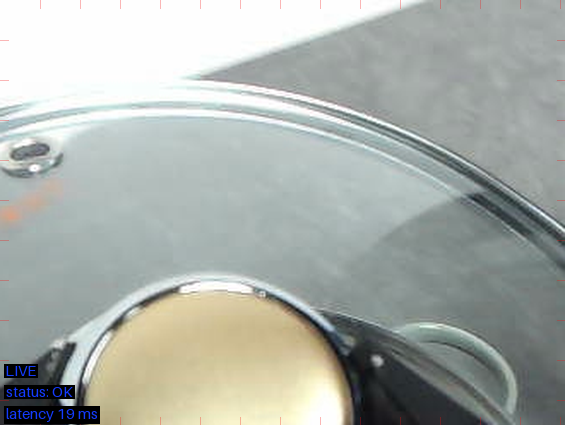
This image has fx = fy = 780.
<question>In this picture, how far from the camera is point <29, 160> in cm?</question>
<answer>28.7 centimeters.</answer>
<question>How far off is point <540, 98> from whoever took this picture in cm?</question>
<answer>83.1 centimeters.</answer>
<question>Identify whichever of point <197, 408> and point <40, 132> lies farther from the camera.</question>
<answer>Point <40, 132>.</answer>
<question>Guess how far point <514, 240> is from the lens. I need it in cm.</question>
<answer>25.2 centimeters.</answer>
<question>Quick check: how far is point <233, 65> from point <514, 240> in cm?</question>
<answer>66.0 centimeters.</answer>
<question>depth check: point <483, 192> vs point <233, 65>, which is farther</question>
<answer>Point <233, 65>.</answer>
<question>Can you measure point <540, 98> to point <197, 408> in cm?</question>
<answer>79.5 centimeters.</answer>
